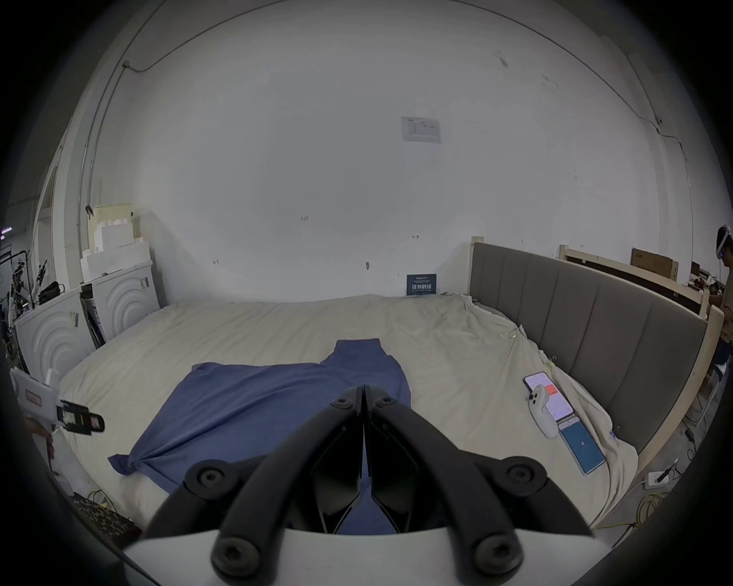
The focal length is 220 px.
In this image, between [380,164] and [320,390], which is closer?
[320,390]

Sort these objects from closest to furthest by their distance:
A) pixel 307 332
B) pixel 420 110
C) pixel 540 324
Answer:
pixel 540 324
pixel 307 332
pixel 420 110

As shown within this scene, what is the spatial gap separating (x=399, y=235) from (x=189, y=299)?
152.7 cm

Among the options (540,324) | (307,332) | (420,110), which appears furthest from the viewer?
(420,110)

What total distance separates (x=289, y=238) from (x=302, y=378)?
0.87 m

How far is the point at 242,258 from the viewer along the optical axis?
1186mm

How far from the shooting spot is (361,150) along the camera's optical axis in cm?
102.0

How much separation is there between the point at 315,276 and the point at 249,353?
2.138 feet

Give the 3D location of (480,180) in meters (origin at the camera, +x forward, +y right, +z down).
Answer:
(1.056, 0.670, -0.671)

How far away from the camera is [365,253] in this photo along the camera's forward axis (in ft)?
3.91

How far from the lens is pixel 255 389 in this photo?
0.48m

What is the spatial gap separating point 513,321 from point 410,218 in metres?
0.75

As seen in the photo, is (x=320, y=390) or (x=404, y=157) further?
(x=404, y=157)

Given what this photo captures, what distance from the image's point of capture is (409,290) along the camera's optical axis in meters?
1.25

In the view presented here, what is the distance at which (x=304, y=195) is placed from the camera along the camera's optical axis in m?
1.09

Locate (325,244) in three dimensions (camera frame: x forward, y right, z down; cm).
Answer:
(117.2, -22.9, -27.4)

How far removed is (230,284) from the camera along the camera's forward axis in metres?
1.23

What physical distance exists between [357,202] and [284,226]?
434 millimetres

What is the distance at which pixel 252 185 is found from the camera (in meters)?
1.06

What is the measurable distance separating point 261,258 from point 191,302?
2.077ft

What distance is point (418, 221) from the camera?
1138 millimetres

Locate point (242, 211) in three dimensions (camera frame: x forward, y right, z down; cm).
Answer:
(110.3, -74.3, -49.2)

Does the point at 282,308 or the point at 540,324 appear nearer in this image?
the point at 540,324
